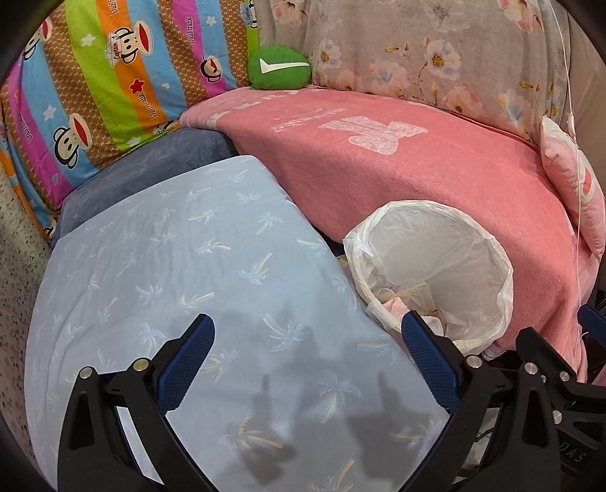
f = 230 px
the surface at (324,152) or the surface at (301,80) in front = surface at (324,152)
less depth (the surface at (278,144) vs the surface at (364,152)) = surface at (364,152)
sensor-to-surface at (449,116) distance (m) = 0.653
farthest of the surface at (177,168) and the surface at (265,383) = surface at (177,168)
